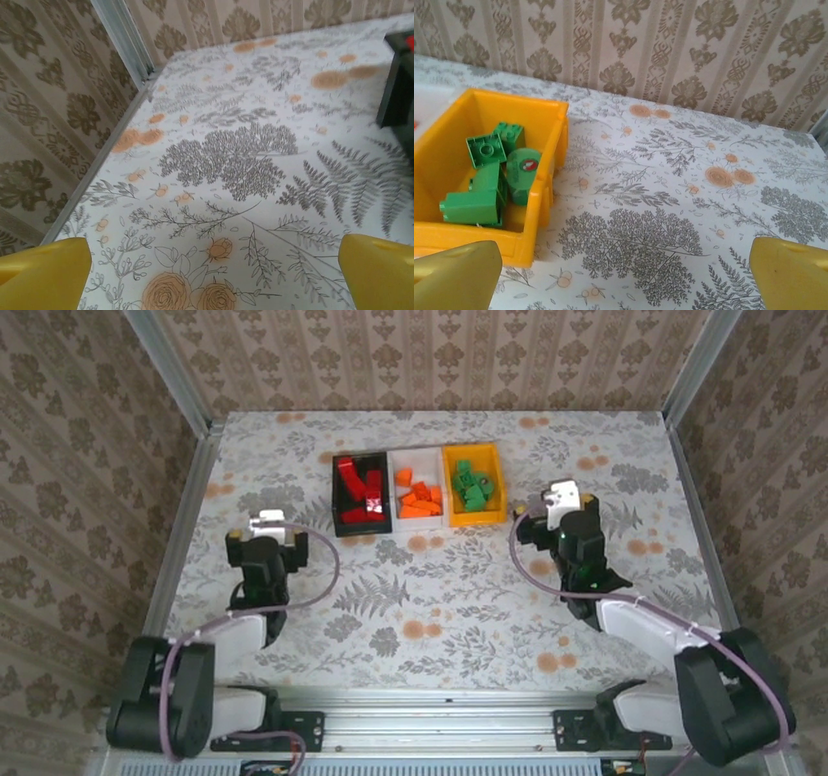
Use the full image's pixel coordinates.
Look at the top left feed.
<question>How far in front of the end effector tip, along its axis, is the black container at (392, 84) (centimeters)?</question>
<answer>~14.8 cm</answer>
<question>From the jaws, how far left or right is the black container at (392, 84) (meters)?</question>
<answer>Right 0.153 m</answer>
